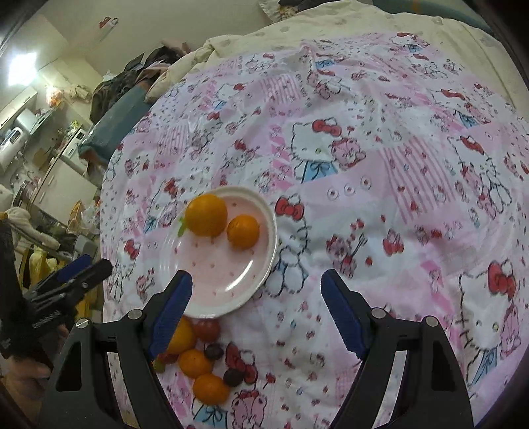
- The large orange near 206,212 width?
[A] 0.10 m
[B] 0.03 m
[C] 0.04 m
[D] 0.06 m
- [D]
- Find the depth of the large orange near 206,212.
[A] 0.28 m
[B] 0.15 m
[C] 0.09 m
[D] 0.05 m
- [A]
